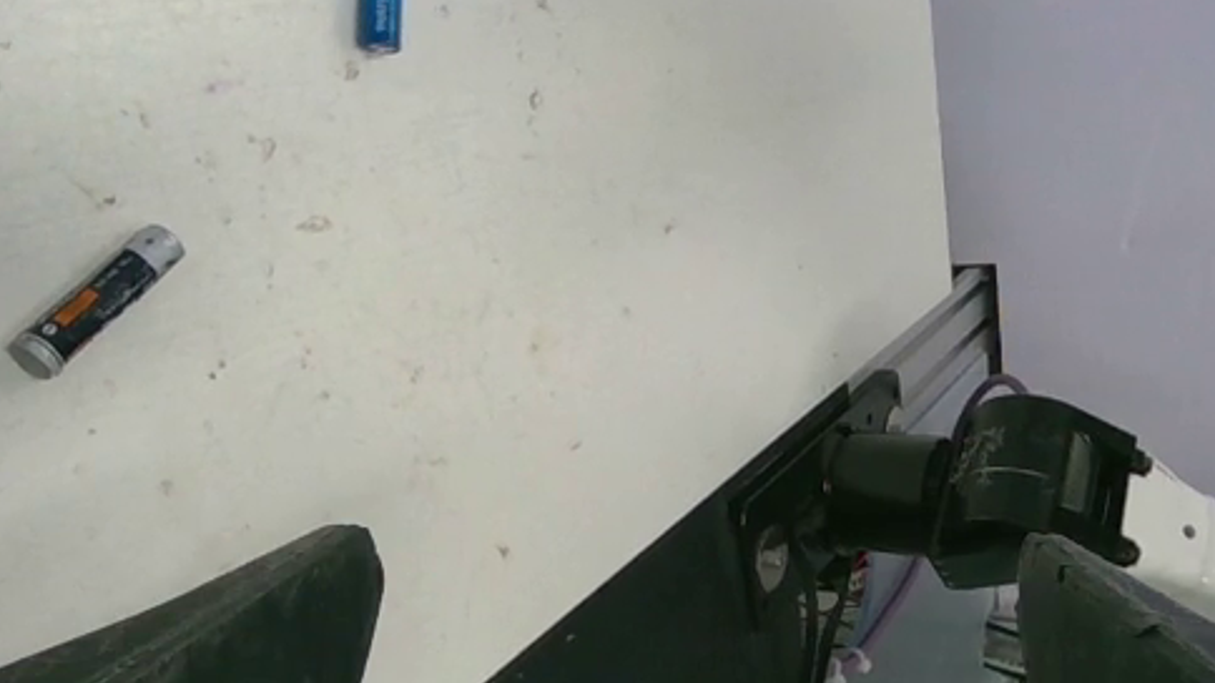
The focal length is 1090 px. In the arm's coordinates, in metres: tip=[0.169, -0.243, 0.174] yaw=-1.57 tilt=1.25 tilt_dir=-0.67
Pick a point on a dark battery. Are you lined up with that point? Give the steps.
Dark battery: at (149, 254)
Going straight down, the gripper lands at: (20, 482)
Error right in the picture ~ 0.023 m
Error up in the picture ~ 0.050 m
Picture right, in the arm's axes = (cos(yaw), sin(yaw)) = (cos(-1.57), sin(-1.57)) = (0.001, -1.000)
Picture up, in the arm's axes = (-sin(yaw), cos(yaw)) = (1.000, 0.001)
Move = error right * picture right + error up * picture up = 0.023 * (0.001, -1.000) + 0.050 * (1.000, 0.001) = (0.050, -0.023) m
Target = tip + move = (0.169, -0.243) + (0.050, -0.023) = (0.219, -0.266) m
Distance to move = sqrt(0.050**2 + (-0.023)**2) = 0.055 m
Lined up (within 0.02 m)? 0.055 >= 0.02, so no
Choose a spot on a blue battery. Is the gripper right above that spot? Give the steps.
Blue battery: at (380, 21)
Going straight down, the gripper lands at: (20, 482)
Error right in the picture ~ 0.092 m
Error up in the picture ~ 0.120 m
Picture right, in the arm's axes = (cos(yaw), sin(yaw)) = (cos(-1.57), sin(-1.57)) = (0.001, -1.000)
Picture up, in the arm's axes = (-sin(yaw), cos(yaw)) = (1.000, 0.001)
Move = error right * picture right + error up * picture up = 0.092 * (0.001, -1.000) + 0.120 * (1.000, 0.001) = (0.120, -0.092) m
Target = tip + move = (0.169, -0.243) + (0.120, -0.092) = (0.289, -0.335) m
Distance to move = sqrt(0.120**2 + (-0.092)**2) = 0.151 m
Lined up (within 0.02 m)? 0.151 >= 0.02, so no
